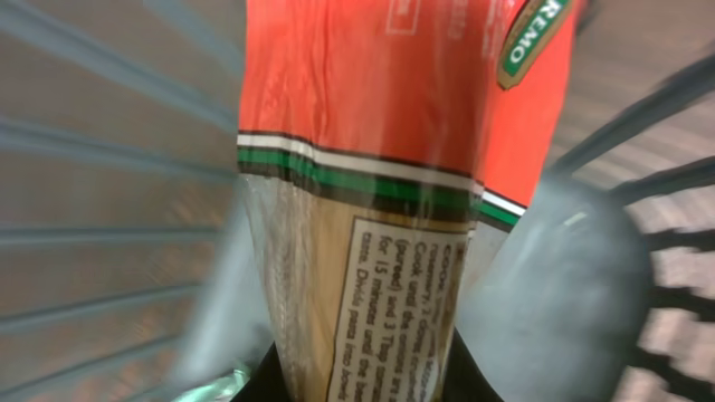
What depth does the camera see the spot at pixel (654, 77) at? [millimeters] 201 mm
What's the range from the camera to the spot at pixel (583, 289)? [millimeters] 208 mm
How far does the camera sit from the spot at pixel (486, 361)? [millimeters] 213 mm
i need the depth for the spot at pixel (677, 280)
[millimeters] 197 mm
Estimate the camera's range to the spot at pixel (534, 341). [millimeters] 213 mm
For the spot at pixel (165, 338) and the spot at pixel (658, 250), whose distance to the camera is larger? The spot at pixel (165, 338)
